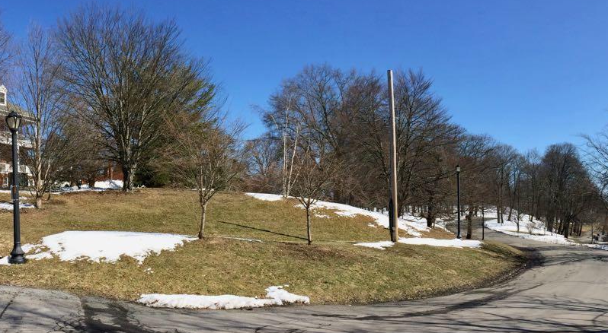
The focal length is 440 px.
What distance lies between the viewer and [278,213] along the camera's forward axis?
26.9 meters

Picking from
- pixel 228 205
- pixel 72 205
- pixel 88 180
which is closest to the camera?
pixel 72 205

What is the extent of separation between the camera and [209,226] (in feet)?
70.7

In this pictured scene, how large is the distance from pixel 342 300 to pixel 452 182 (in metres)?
29.6

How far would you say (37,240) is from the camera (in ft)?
42.3

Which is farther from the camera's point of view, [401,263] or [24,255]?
[401,263]

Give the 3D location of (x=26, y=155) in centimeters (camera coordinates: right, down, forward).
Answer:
(-1476, -62, 2451)

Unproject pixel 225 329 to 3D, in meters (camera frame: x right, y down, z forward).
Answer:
(-1.24, 2.63, 7.28)

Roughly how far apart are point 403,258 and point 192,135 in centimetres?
921

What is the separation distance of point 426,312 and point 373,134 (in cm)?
2901

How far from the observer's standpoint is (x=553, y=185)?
198ft

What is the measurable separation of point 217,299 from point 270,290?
1656 millimetres

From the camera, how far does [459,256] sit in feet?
60.4

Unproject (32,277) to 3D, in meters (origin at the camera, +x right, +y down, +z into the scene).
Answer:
(-5.98, 2.46, 10.23)

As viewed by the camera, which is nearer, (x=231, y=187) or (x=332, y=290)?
(x=332, y=290)

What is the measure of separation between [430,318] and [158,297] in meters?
5.59

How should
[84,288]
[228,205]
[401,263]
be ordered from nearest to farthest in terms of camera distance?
[84,288]
[401,263]
[228,205]

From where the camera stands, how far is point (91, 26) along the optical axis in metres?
28.4

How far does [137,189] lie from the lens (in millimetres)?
29386

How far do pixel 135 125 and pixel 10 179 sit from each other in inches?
461

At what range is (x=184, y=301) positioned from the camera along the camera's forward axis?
9.39 m

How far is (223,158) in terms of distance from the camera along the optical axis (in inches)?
603

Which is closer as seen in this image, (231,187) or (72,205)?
(72,205)
